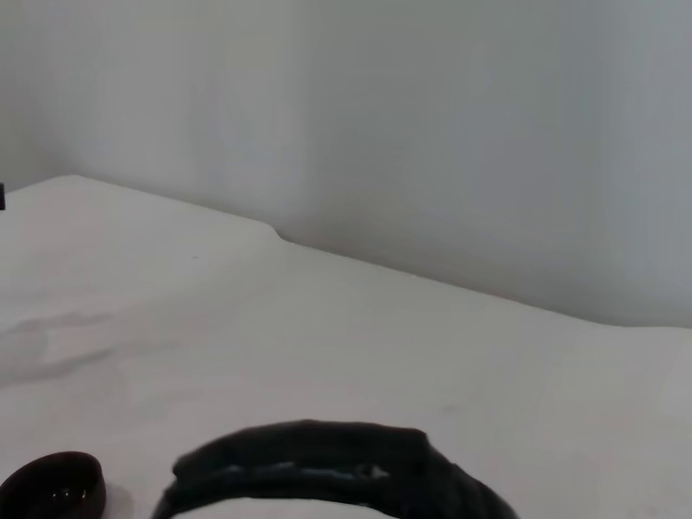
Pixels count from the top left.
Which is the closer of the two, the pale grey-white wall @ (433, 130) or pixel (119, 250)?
pale grey-white wall @ (433, 130)
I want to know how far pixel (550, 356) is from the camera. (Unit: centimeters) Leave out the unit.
45.5
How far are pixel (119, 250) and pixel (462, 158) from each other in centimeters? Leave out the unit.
37.5
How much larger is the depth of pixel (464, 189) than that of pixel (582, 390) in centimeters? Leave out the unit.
13.4
